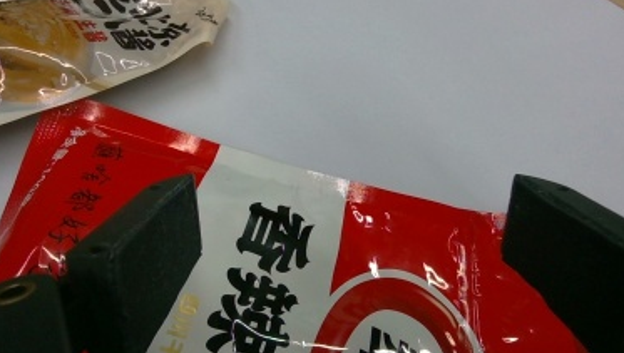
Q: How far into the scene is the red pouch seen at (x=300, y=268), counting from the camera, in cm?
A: ~13.4 cm
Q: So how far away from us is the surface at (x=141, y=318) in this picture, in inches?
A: ~2.6 in
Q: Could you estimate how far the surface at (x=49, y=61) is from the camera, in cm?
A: ~14.1 cm
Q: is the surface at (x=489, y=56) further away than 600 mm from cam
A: no
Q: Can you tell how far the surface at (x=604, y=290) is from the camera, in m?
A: ~0.066 m
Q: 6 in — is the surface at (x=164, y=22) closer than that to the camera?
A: no
